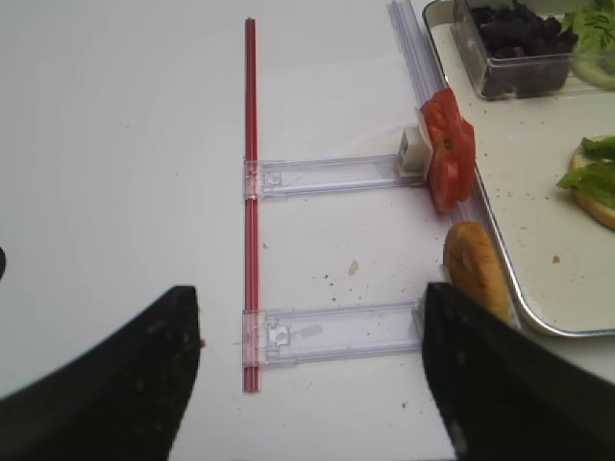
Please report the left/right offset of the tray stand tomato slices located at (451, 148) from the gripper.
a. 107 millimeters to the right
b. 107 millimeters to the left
a.
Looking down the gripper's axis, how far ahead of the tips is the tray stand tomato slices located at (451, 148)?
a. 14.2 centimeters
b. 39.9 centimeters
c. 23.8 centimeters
c.
